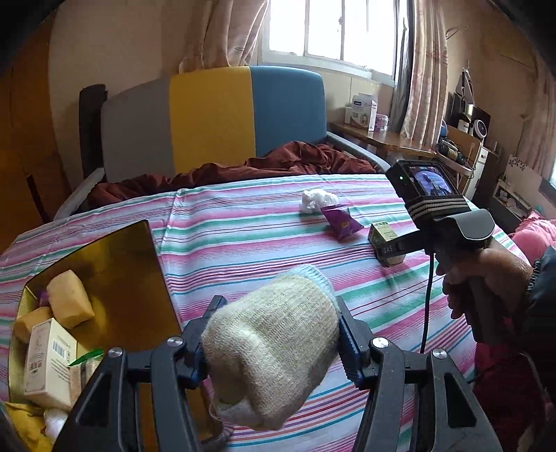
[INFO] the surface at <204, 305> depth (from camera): 22.4 centimetres
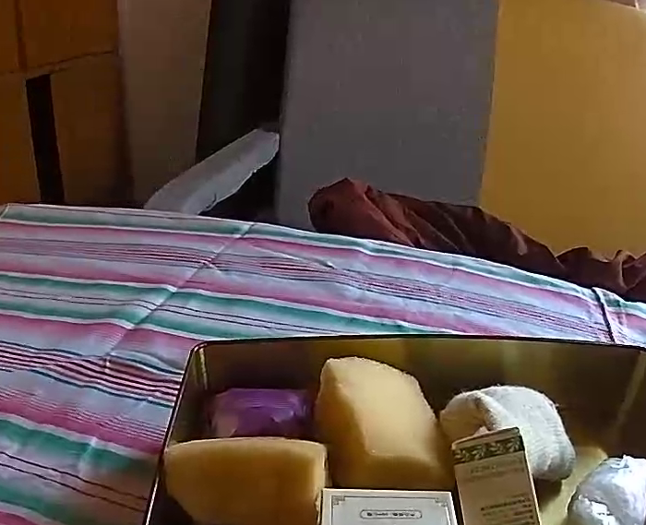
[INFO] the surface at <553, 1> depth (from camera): 91.8 centimetres
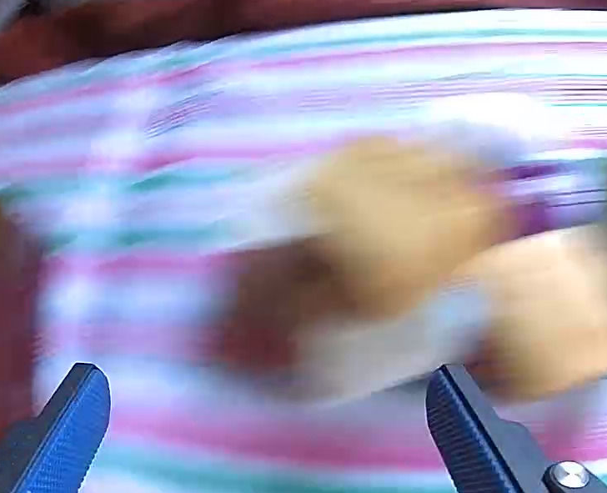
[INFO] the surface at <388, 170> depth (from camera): 18.0 centimetres
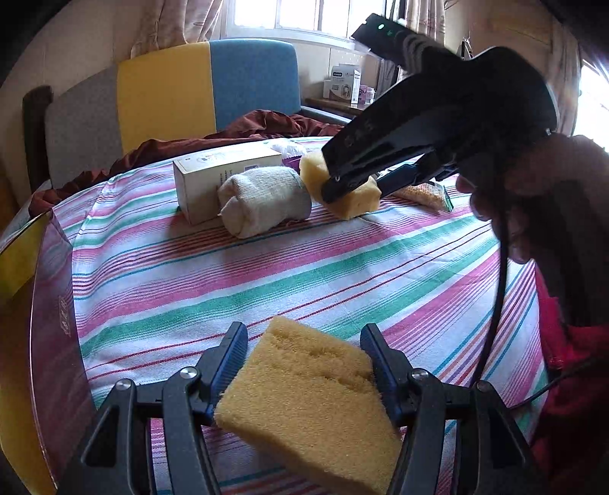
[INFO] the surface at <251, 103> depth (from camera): 74.8 centimetres
